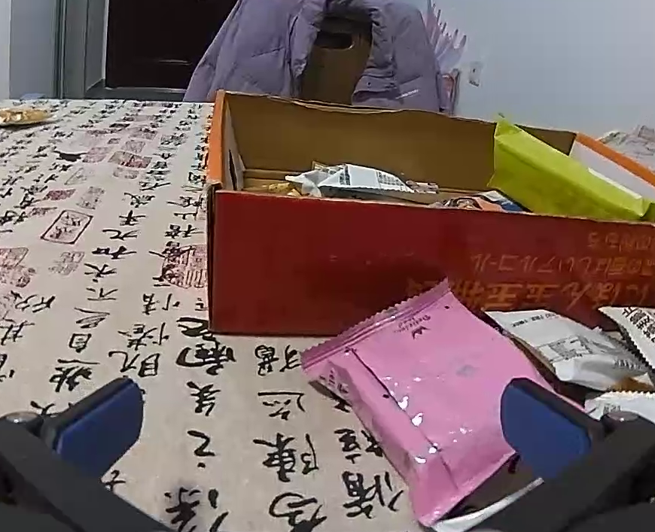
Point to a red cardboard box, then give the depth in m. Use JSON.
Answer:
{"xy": [403, 263], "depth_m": 0.247}

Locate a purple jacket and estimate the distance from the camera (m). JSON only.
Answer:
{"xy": [267, 42], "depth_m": 1.182}

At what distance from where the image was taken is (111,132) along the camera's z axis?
53.9 cm

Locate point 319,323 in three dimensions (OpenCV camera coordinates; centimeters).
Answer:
(-0.4, 2.7, 25.8)

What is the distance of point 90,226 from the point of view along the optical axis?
1.098 ft

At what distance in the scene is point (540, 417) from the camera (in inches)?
4.64

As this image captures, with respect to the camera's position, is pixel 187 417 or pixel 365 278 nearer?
pixel 187 417

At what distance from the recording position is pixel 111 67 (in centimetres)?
431.5

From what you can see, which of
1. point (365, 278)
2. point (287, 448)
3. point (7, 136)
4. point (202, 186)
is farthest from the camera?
point (7, 136)

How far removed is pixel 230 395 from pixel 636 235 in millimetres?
216

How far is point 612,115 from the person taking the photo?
1224 mm

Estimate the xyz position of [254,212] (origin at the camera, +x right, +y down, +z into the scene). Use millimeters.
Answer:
(-30, -21, 225)

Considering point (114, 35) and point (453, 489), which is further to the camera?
point (114, 35)

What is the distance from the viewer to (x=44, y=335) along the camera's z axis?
0.230 m

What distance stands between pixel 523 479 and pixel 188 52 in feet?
15.732

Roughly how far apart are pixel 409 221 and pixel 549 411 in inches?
5.25

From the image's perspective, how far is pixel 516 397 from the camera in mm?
130

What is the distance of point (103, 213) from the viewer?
1.170 ft

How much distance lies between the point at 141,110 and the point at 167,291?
43.3 cm
